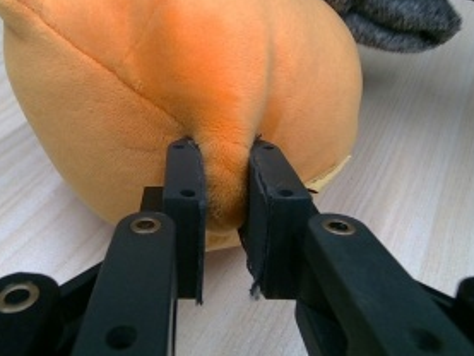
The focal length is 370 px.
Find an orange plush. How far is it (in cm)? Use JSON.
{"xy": [171, 43], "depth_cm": 9.0}
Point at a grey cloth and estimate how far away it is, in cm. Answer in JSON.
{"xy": [396, 11], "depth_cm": 19.4}
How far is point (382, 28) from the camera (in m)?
0.203
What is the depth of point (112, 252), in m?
0.063
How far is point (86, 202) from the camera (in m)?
0.137
